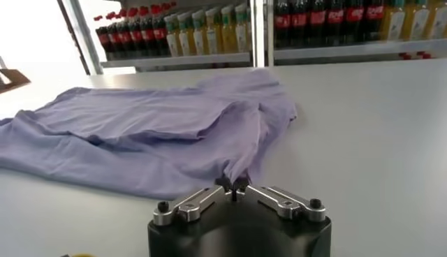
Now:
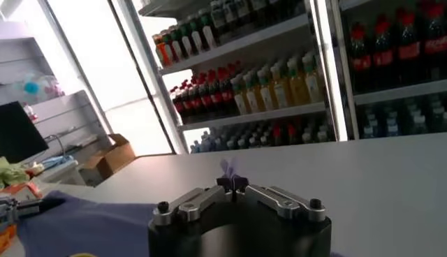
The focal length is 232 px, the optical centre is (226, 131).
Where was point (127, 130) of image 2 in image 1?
[29, 67]
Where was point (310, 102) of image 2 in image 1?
[237, 51]
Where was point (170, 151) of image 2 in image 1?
hidden
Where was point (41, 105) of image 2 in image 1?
out of view
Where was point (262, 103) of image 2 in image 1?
[194, 47]
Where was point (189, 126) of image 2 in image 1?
[113, 63]
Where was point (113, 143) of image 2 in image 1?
[7, 82]
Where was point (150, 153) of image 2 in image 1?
hidden
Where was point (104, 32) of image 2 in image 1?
out of view
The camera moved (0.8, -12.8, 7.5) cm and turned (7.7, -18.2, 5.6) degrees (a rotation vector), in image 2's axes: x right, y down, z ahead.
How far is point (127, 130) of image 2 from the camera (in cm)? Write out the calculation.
Same point in image 1: (29, 67)
Lens distortion: small
With the camera's turn undone = (29, 67) rotated by (-7.7, 18.2, -5.6) degrees = (131, 120)
Shift in y = 120 − 130 = -10 px
Pixels from centre = 120 − 131 = -11 px
Depth = (focal length × move down − pixels from centre × move ahead) / shift = (232 × (-12.8) − (-11) × 7.5) / (-10) = (-2969.6 − (-82.5)) / (-10) = -2887.1 / (-10) = 288.7 cm
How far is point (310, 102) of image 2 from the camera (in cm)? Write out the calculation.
Same point in image 1: (237, 51)
Lens distortion: small
With the camera's turn undone = (237, 51) rotated by (-7.7, 18.2, -5.6) degrees = (306, 77)
Shift in y = 77 − 102 = -25 px
Pixels from centre = 77 − 131 = -54 px
Depth = (focal length × move down − pixels from centre × move ahead) / shift = (232 × (-12.8) − (-54) × 7.5) / (-25) = (-2969.6 − (-405)) / (-25) = -2564.6 / (-25) = 102.6 cm
